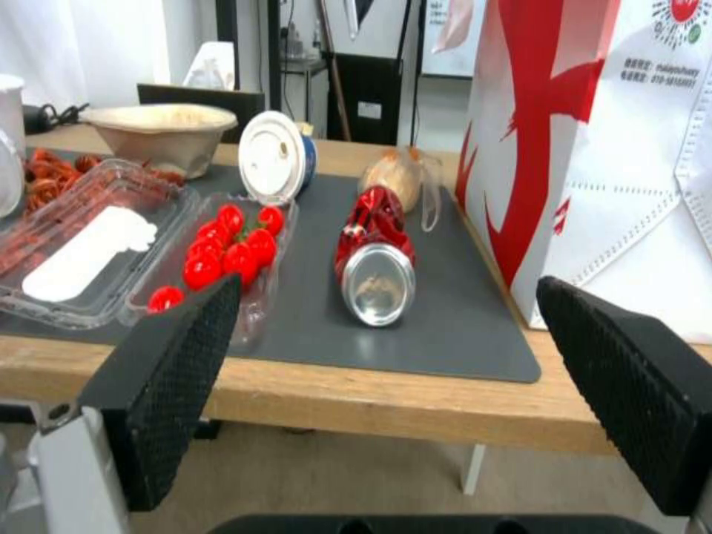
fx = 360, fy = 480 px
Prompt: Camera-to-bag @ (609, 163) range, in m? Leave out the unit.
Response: 0.255

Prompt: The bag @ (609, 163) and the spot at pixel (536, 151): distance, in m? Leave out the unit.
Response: 0.053

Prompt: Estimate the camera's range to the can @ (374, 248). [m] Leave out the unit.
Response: 0.268

